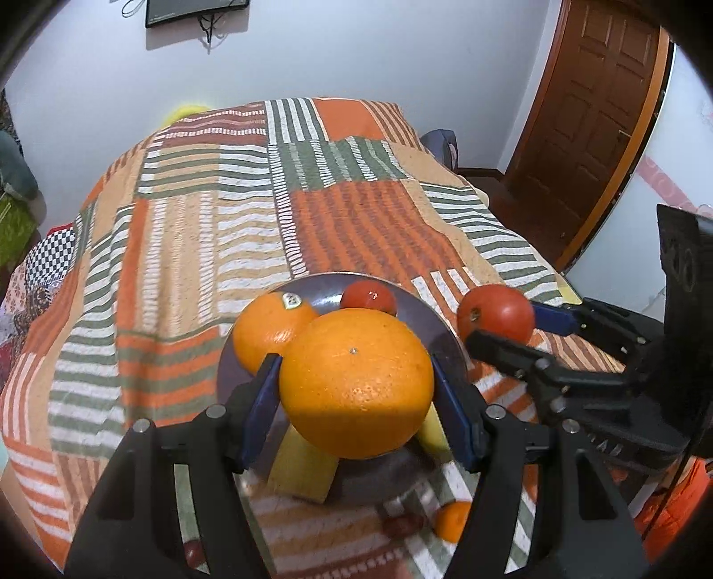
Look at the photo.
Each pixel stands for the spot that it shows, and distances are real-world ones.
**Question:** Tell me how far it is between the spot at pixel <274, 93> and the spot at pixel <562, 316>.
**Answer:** 123.7 cm

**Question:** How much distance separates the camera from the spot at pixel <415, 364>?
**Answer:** 9.8 cm

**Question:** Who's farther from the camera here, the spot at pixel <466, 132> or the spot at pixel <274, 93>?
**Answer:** the spot at pixel <466, 132>

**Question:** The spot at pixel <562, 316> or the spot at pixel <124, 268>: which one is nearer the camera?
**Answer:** the spot at pixel <562, 316>

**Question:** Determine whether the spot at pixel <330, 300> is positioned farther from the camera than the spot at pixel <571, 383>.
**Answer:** yes

